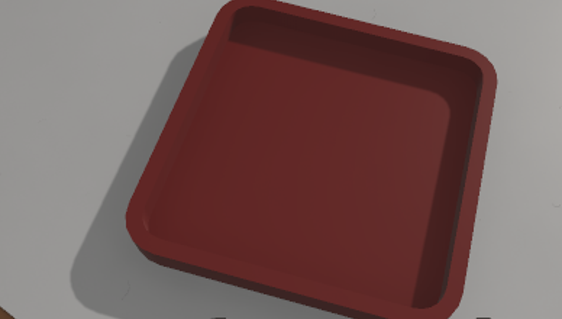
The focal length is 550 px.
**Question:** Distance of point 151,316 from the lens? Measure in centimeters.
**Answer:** 18.3 centimeters.

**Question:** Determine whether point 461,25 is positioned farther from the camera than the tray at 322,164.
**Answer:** Yes.

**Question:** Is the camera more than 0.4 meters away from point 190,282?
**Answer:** No.

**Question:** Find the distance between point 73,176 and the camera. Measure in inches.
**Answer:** 8.3 inches.

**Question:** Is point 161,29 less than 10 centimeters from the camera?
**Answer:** No.

